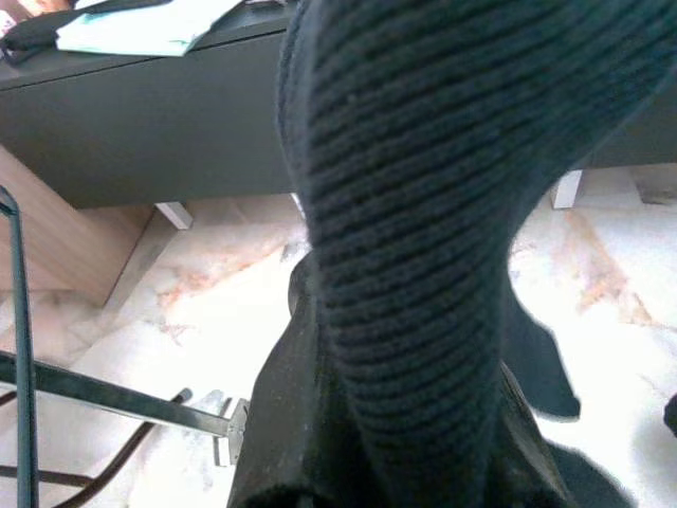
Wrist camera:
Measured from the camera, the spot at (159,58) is 24 in away.
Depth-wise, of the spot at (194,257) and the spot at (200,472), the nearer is the spot at (200,472).
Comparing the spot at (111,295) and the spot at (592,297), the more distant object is the spot at (111,295).
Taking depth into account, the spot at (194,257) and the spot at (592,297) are 35 in apart.
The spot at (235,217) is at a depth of 44 in.
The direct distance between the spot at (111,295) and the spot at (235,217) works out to 15 in.
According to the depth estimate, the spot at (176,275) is 42 in from the camera.
